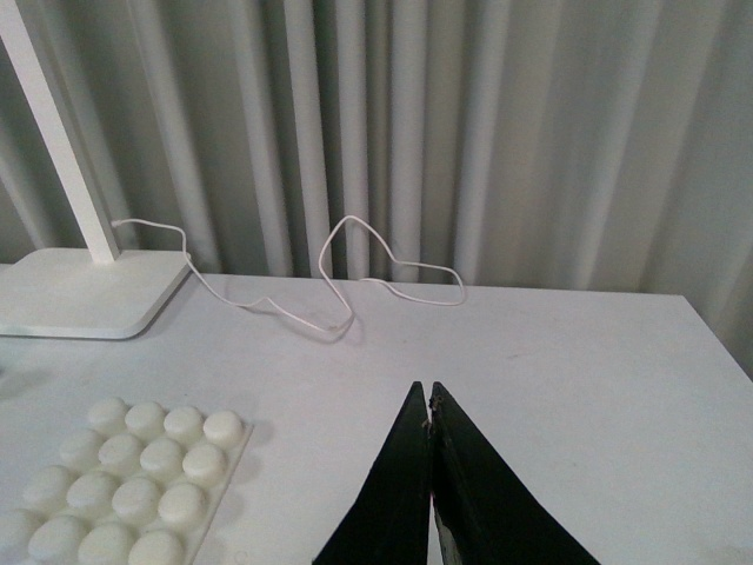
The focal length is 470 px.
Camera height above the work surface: 0.287 meters
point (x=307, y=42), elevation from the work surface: 0.254 meters
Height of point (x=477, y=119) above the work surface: 0.185 meters
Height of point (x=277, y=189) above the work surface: 0.098 meters
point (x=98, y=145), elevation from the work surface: 0.146 meters
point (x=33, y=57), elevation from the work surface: 0.246 meters
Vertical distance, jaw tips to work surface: 0.215 meters
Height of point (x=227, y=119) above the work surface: 0.174 meters
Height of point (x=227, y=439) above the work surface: 0.016 meters
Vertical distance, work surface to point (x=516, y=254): 0.022 meters
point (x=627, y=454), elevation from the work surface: 0.000 meters
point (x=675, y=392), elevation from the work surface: 0.000 meters
